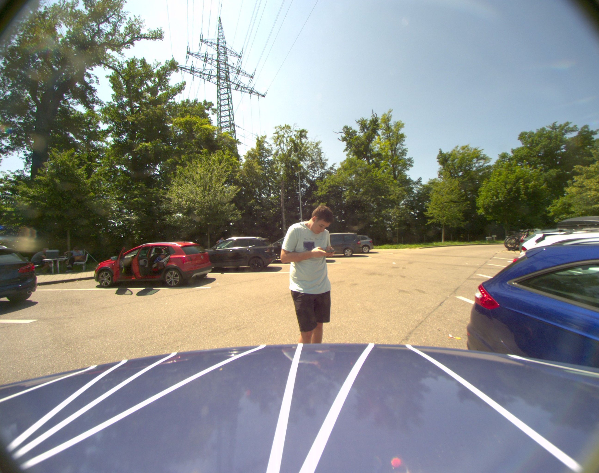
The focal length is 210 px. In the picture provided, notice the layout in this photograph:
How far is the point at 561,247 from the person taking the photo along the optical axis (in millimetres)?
3358

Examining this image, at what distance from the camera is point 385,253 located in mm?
17473

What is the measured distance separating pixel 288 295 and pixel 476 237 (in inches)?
1939

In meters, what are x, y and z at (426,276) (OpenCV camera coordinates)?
(4.77, 1.43, 7.97)

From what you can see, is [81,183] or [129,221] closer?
[81,183]

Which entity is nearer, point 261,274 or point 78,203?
point 261,274

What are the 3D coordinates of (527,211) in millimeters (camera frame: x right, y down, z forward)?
(25077, -3052, 23243)

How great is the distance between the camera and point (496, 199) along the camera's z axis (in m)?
25.0

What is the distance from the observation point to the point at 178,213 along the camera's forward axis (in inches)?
649

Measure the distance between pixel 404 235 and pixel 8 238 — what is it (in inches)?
1720

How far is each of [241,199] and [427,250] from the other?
19.9 meters

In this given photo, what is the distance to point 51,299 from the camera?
21.1ft

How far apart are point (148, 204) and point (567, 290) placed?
26474mm

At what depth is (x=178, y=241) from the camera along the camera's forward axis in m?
20.2

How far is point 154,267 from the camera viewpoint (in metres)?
7.13

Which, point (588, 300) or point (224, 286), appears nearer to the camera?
point (588, 300)

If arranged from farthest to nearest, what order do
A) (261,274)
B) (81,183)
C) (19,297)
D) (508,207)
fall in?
1. (508,207)
2. (81,183)
3. (261,274)
4. (19,297)

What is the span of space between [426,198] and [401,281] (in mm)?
34452

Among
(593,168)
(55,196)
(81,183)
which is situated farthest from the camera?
(593,168)

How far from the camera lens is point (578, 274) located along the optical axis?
134cm

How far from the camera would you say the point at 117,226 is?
1973cm

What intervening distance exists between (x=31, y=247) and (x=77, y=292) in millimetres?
15878

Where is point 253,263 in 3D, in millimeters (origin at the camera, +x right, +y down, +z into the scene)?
(-2141, 1117, 9472)
